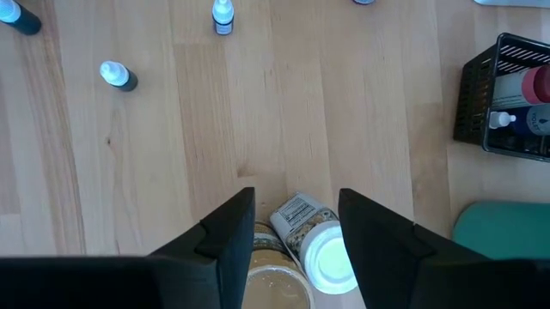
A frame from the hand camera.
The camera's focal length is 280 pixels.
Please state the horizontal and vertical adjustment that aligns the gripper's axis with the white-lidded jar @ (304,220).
It's 1.2cm right and 6.6cm down.
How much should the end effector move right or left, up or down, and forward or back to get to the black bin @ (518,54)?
Head 23.7cm right, 5.1cm up and 20.3cm forward.
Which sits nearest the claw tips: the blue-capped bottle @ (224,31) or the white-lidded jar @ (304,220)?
closer: the white-lidded jar
